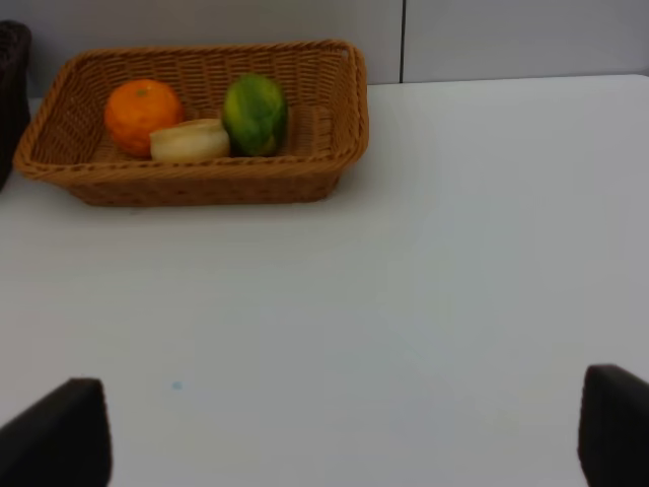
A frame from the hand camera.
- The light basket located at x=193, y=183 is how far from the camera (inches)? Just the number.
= 20.7
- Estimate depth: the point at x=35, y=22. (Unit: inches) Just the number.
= 25.2
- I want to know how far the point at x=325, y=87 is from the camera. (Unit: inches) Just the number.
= 25.4
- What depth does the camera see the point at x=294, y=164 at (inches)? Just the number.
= 19.6
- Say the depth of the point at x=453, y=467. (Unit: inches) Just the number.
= 15.0
